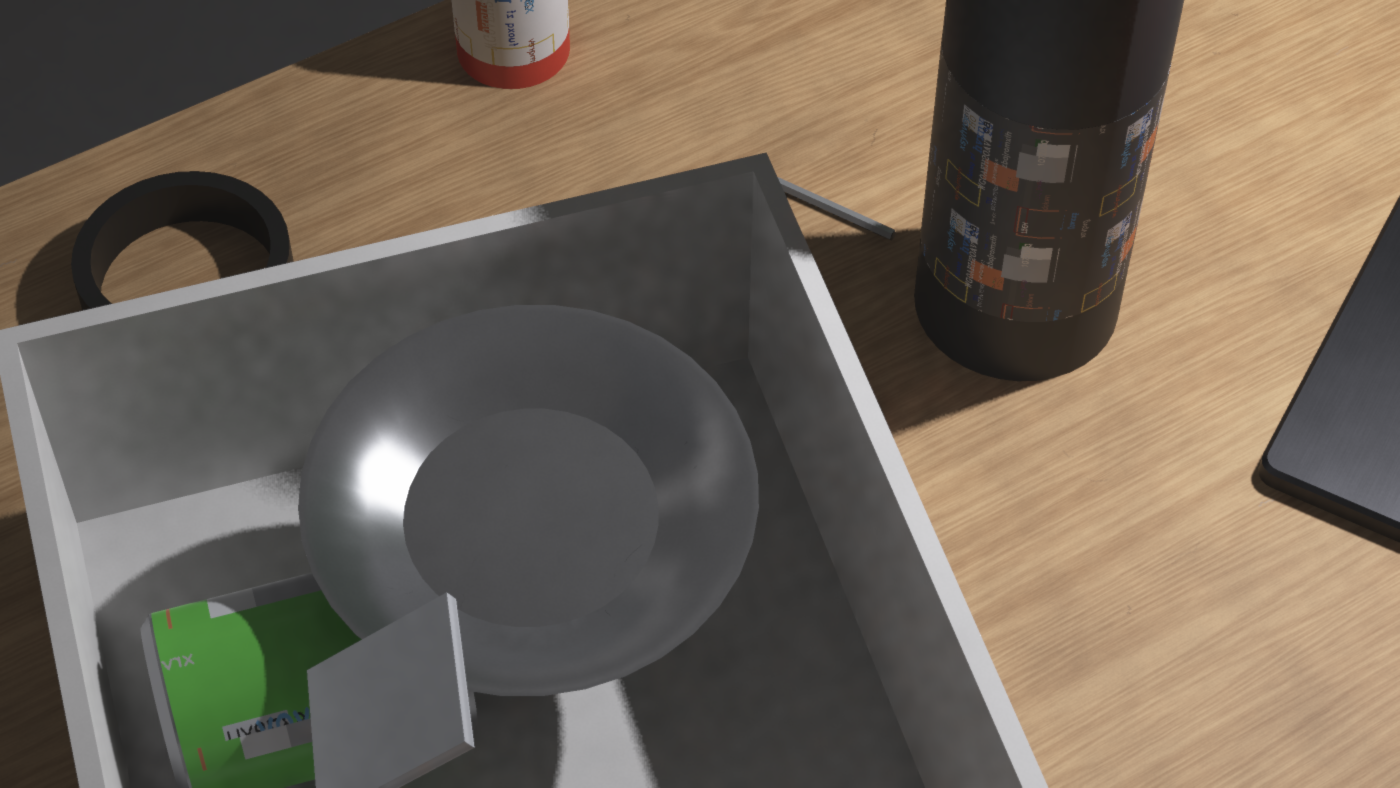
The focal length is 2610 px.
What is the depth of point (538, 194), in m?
1.16
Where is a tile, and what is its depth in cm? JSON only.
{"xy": [392, 702], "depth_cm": 88.5}
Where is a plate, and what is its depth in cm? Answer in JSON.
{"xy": [532, 494], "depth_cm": 96.3}
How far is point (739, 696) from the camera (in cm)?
100.3
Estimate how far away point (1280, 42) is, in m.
1.22
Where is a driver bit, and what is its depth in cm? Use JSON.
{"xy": [837, 210], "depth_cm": 115.1}
